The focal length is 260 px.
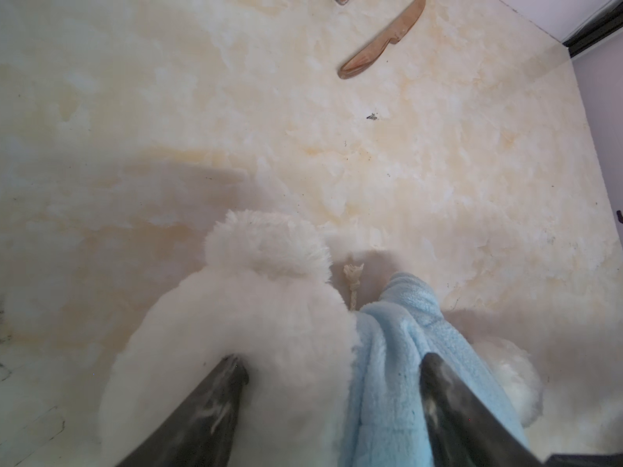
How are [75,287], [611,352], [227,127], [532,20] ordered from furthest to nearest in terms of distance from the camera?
[532,20] → [611,352] → [227,127] → [75,287]

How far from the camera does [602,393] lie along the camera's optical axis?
1.143 feet

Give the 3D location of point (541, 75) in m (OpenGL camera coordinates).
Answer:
(0.434, 0.278, -0.450)

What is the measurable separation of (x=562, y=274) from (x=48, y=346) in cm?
54.4

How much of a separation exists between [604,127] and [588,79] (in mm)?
116

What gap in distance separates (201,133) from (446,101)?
0.29 metres

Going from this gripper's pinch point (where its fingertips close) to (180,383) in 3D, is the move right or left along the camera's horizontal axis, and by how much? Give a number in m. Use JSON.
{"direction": "left", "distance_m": 0.050}

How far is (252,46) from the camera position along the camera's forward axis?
0.22 meters

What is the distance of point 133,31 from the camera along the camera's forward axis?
186mm

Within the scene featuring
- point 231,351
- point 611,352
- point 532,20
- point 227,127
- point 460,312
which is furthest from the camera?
point 532,20

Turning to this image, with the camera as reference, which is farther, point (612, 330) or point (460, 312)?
point (612, 330)

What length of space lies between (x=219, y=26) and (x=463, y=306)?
33.4 cm

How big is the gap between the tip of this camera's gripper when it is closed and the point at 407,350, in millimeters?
51

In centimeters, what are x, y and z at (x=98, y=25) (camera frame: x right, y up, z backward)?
(-14.1, 13.0, -17.8)

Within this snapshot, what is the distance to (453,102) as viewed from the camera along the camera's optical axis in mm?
322

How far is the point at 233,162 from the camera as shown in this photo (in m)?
0.20

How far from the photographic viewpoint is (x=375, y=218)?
0.794 feet

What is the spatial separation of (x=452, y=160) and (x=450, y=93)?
9.0 centimetres

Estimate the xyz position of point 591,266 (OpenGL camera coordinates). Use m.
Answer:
(0.459, -0.051, -0.398)

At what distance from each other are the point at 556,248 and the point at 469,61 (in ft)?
0.94

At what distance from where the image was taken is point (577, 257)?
0.39 metres

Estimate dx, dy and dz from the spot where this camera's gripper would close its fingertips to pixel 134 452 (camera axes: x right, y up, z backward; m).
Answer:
(-0.045, 0.002, 0.033)

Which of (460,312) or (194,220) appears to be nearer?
(194,220)

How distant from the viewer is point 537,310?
319 millimetres

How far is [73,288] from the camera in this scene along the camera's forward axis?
154 mm

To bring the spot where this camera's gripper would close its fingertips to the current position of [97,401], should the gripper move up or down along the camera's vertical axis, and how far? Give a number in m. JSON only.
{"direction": "down", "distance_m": 0.036}

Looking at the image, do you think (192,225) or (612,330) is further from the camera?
(612,330)
